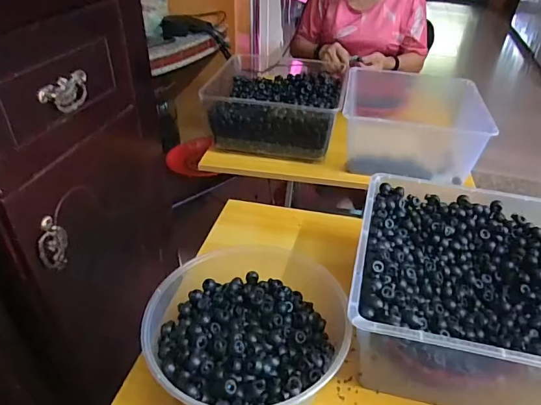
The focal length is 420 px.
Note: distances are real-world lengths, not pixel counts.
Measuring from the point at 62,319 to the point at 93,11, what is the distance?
1.538 feet

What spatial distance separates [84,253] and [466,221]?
1.945 ft

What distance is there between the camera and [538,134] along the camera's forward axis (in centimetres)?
212.1

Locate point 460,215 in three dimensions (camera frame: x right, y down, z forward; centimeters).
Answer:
(27.3, 1.9, 59.0)

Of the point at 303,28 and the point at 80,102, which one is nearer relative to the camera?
the point at 80,102

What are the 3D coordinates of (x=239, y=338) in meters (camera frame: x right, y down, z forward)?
(-0.034, 0.153, 0.475)

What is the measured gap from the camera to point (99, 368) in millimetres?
793

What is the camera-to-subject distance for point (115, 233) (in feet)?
2.52

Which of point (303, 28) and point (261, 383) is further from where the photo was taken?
point (303, 28)

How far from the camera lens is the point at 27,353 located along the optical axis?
0.68 metres

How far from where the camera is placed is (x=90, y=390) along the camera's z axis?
794mm

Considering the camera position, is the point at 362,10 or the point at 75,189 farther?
the point at 362,10

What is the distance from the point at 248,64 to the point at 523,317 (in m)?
1.31

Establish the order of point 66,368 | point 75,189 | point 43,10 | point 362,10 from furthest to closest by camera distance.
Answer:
point 362,10 → point 66,368 → point 75,189 → point 43,10

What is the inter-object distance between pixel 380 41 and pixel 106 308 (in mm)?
1049

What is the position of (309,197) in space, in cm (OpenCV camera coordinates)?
(16.1, -2.0, 170.2)

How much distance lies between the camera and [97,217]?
2.332ft

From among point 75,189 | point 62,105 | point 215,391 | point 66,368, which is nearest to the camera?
point 215,391

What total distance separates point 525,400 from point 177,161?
1.00 m

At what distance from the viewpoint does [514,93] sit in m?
2.47

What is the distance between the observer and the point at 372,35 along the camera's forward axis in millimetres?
1260

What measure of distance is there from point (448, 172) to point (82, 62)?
702 millimetres

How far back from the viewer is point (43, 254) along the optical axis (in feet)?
2.00
